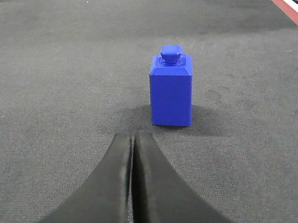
For the block located at (171, 89), the width is 4.5 cm.
Seen from the camera, the block located at (171, 89) lies at a depth of 34.0 cm.
In real life, the block located at (171, 89) is about 9.3 cm long.
